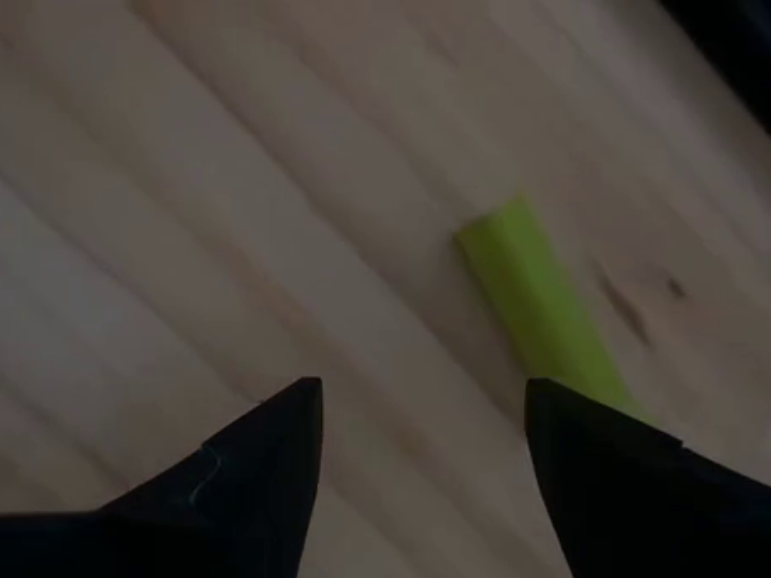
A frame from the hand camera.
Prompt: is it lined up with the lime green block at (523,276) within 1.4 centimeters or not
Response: no

